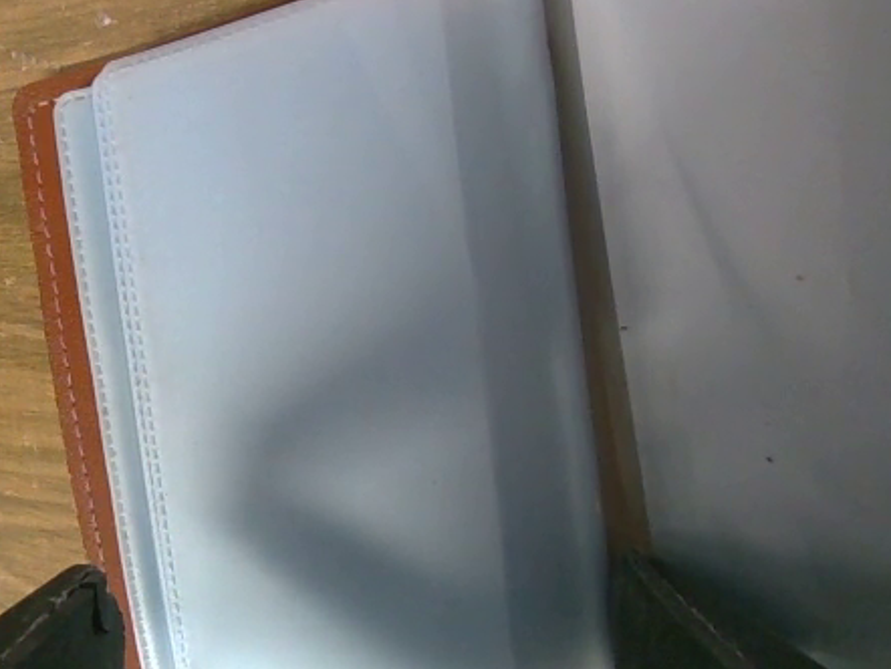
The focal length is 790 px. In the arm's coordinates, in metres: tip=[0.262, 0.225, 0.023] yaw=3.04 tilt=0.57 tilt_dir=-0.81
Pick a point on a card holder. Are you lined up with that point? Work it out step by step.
Card holder: pixel (321, 355)
Going straight down, the gripper lands at: (381, 596)
Error right in the picture: about -0.008 m
Error up in the picture: about 0.030 m
Picture right, in the arm's axes = (cos(yaw), sin(yaw)) = (cos(3.04), sin(3.04)) = (-0.995, 0.101)
Picture up, in the arm's axes = (-sin(yaw), cos(yaw)) = (-0.101, -0.995)
Move = error right * picture right + error up * picture up = -0.008 * (-0.995, 0.101) + 0.030 * (-0.101, -0.995) = (0.005, -0.031) m
Target = tip + move = (0.262, 0.225) + (0.005, -0.031) = (0.267, 0.194) m
Distance to move = sqrt(0.005^2 + (-0.031)^2) = 0.031 m
Lined up (within 0.02 m)? 0.031 >= 0.02, so no
